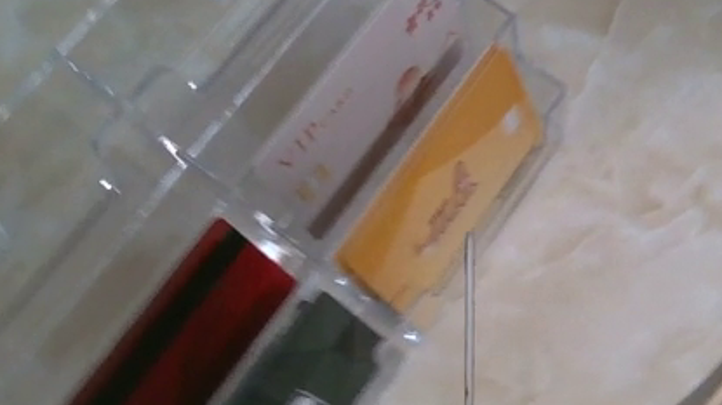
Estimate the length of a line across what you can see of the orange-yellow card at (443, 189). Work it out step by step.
Actual span ≈ 8.6 cm
Endpoints: (372, 290), (521, 79)
Span in pixels = √((521 − 372)² + (290 − 79)²) = 258 px
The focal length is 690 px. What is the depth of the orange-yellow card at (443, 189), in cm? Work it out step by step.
Distance = focal length × actual span ÷ span in pixels = 690 × 8.6 ÷ 258 = 23.0 cm
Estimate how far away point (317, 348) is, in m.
0.203
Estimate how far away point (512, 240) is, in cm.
25.3
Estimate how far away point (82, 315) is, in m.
0.241
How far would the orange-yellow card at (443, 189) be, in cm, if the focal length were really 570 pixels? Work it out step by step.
Distance = focal length × actual span ÷ span in pixels = 570 × 8.6 ÷ 258 = 19.0 cm
